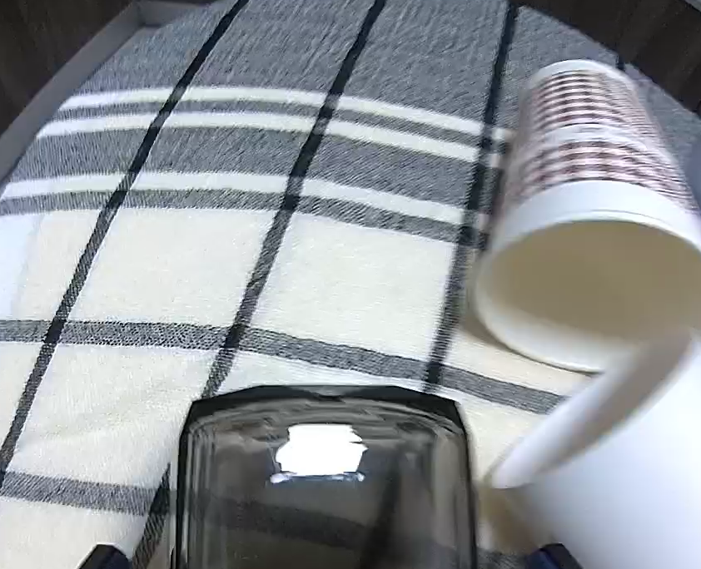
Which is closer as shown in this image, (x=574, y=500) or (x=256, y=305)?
(x=574, y=500)

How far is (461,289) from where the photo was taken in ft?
0.554

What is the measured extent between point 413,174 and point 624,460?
0.130 m

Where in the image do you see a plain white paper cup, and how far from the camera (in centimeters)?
(652, 492), 8.2 centimeters

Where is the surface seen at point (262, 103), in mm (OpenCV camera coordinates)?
(-34, -75, 200)

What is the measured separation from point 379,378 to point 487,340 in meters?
0.038

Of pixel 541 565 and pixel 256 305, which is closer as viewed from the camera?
pixel 541 565

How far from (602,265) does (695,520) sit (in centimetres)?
6.5

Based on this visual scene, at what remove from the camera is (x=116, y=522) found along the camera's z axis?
12.6cm

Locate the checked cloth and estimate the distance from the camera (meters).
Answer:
(120,269), 0.162 meters

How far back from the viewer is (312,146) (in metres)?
0.191

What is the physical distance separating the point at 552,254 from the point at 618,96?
7.8 centimetres

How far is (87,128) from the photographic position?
0.192m

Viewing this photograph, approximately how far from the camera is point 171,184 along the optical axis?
17.9 centimetres

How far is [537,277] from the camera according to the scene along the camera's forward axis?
13.0cm

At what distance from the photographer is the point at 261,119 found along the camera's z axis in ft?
0.642

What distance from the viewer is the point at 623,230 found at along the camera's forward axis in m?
0.109

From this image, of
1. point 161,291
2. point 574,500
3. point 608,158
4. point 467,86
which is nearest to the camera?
point 574,500

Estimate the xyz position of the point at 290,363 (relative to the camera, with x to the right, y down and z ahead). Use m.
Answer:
(-0.018, 0.024, 0.152)
